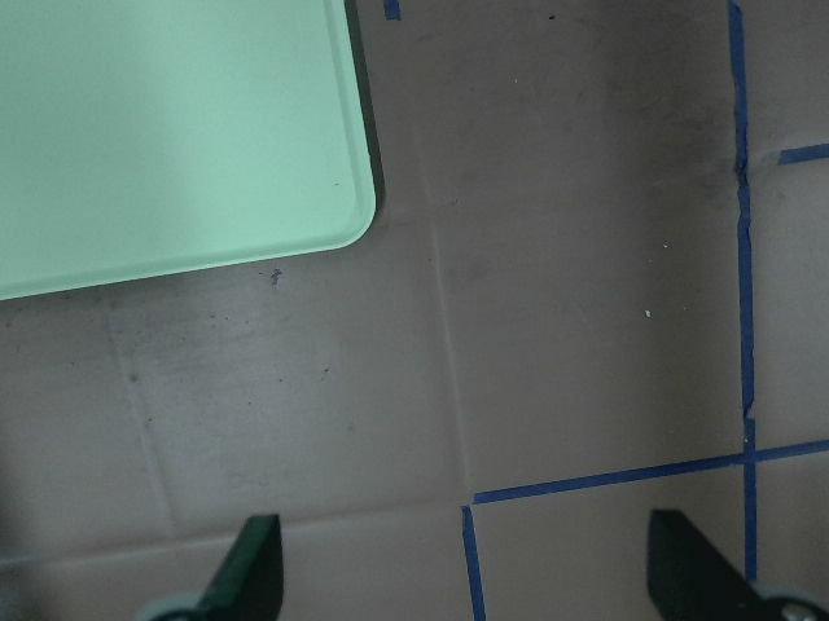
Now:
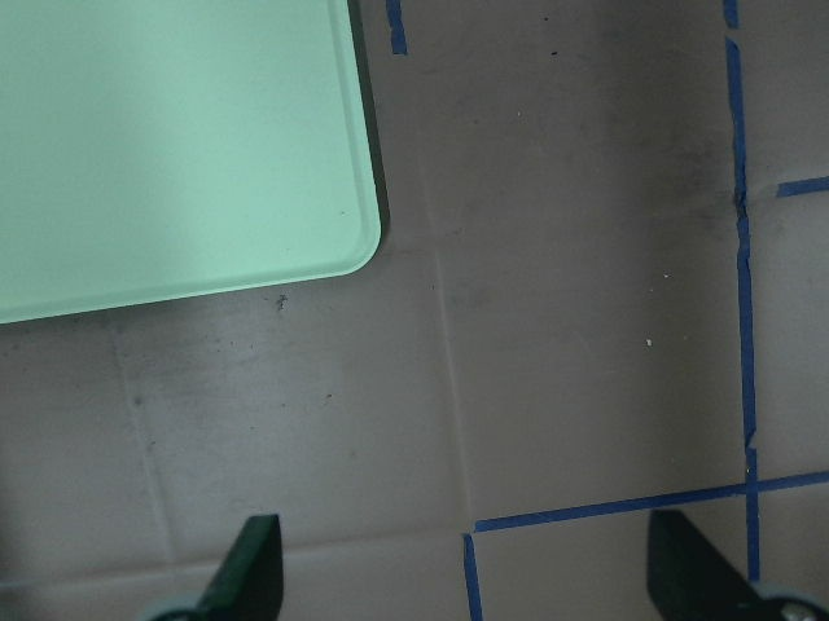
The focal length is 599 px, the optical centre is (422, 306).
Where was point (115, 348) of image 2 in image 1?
[110, 325]
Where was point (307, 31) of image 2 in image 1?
out of view
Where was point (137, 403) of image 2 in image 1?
[133, 379]
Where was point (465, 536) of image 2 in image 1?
[464, 508]
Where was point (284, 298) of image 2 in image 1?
[278, 272]
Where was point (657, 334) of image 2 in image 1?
[656, 305]
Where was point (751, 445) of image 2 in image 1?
[750, 415]
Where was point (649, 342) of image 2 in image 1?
[648, 313]
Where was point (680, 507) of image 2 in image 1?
[678, 478]
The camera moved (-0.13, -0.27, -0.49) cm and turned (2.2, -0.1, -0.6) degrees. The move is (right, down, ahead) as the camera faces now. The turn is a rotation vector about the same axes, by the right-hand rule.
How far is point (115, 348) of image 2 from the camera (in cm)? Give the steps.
Same point in image 1: (110, 325)
Lens distortion: small
Without the rotation = (110, 325) rotated by (-2.2, 0.1, 0.6) degrees = (110, 345)
Shift in x = 110 − 115 = -5 px, too small to triangulate
Depth by eye ≈ 46.0 cm
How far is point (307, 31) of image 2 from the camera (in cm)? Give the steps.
Same point in image 1: out of view, so can't triangulate
Depth by eye ≈ 42.1 cm
